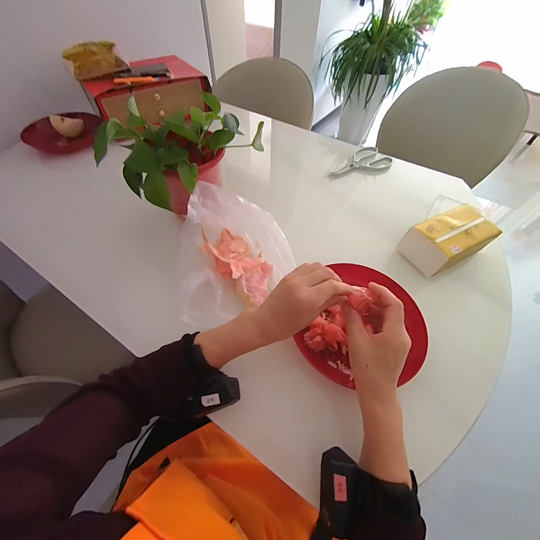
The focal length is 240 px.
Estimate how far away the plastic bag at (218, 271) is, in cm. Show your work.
Opposite edges: (203, 182), (203, 330)
Physical span ~ 26.7 cm
Span in the image = 330 - 182 = 148 px
Depth = focal length * physical span / span in the image = 240 * 26.7 / 148 = 43.3 cm
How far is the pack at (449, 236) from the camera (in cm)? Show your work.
Opposite edges: (407, 259), (486, 218)
Physical span ~ 17.8 cm
Span in the image = sqrt((486 - 407)**2 + (259 - 218)**2) = 89 px
Depth = focal length * physical span / span in the image = 240 * 17.8 / 89 = 48.0 cm
